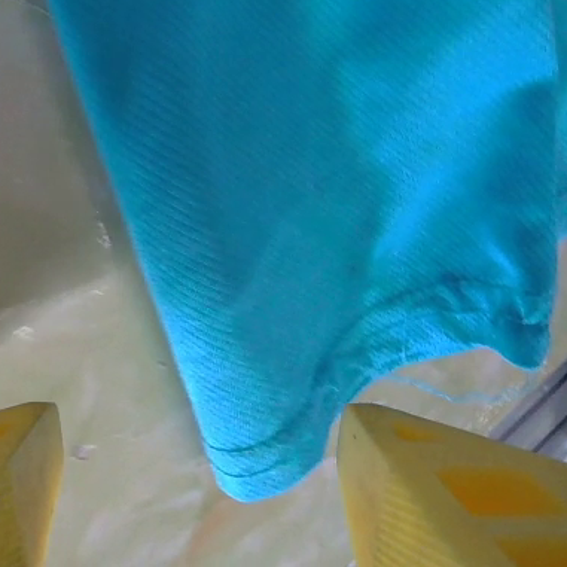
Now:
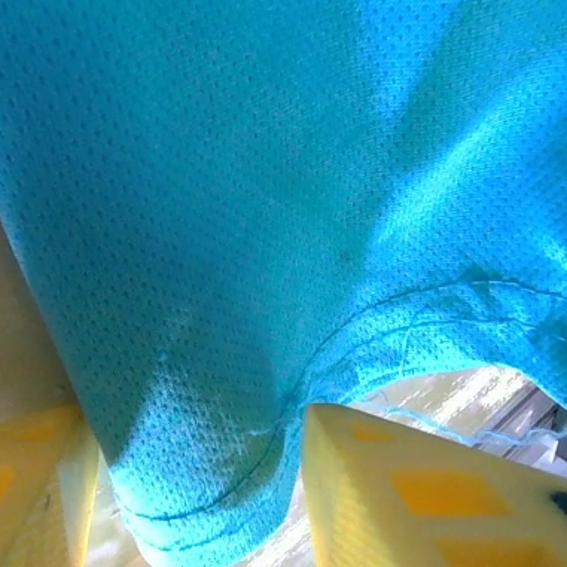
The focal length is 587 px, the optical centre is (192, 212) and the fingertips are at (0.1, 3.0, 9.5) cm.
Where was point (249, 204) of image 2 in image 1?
[282, 235]
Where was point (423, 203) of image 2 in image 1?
[404, 228]
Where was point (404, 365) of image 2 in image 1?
[406, 351]
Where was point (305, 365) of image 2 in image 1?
[329, 348]
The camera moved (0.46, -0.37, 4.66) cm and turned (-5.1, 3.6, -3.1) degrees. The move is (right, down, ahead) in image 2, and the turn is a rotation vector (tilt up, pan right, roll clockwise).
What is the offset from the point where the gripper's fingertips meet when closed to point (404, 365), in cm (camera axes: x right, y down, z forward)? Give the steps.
Same point in image 1: (406, 351)
Lens distortion: small
Without the rotation = (406, 351) rotated by (5.1, -3.6, 3.1) degrees = (356, 305)
Parallax in y = 305 - 365 = -60 px
Pixels from centre = 305 - 212 = 93 px
Depth = (focal length * move down - pixels from centre * move ahead) / parallax = (587 * (-0.37) - 93 * 4.66) / (-60) = (-217.19 - 433.38) / (-60) = -650.57 / (-60) = 10.8 cm
Right of the camera = (x - centre x) * depth / focal length = (404 - 192) * 10.8 / 587 = 3.9 cm
Down from the camera = (y - centre y) * depth / focal length = (365 - 212) * 10.8 / 587 = 2.8 cm
From the fingertips = (right, down, depth) - fingertips = (3.9, 2.8, 10.8) - (0.1, 3.0, 9.5) = (3.8, -0.2, 1.3) cm
Between the fingers? maybe
